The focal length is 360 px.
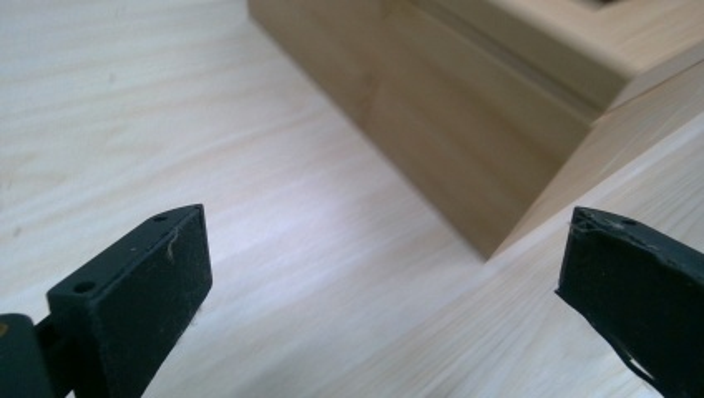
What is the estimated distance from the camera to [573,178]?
12.7 cm

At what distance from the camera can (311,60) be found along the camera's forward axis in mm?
205

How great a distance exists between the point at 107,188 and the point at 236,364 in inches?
3.82

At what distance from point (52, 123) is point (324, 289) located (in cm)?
15.9

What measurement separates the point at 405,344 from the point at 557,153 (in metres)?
0.078

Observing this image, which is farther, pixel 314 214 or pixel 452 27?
pixel 314 214

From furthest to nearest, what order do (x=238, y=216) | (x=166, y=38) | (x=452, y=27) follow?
(x=166, y=38), (x=238, y=216), (x=452, y=27)

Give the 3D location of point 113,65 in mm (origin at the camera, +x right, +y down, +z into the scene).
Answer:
(-139, -78, 208)

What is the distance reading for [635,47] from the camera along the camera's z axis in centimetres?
8.9

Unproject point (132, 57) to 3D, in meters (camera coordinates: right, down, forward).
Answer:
(-0.132, -0.085, 0.215)

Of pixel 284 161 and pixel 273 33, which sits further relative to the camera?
pixel 273 33

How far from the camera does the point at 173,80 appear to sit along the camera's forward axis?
0.204 m

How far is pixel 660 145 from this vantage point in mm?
206

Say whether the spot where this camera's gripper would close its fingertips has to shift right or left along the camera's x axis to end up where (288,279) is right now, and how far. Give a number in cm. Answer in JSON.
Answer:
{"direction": "left", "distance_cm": 3.4}

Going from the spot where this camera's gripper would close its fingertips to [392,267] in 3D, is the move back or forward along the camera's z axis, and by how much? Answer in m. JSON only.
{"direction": "forward", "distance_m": 0.029}

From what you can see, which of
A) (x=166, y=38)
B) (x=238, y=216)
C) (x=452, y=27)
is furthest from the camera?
(x=166, y=38)

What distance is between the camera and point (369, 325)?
12.7 cm

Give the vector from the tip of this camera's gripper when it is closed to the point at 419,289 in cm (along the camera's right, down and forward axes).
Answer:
(1.6, 2.7, 2.4)

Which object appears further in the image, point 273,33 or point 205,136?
point 273,33

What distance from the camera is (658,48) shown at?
3.54 inches

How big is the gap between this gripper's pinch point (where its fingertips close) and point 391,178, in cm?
6.1

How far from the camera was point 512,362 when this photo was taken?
0.405 ft

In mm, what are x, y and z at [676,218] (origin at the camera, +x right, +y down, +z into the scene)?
(156, 9, 172)

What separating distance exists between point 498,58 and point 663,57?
0.038 metres

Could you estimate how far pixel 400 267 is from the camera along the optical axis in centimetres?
14.3

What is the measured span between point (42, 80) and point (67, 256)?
4.82 inches

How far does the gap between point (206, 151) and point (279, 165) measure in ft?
0.117
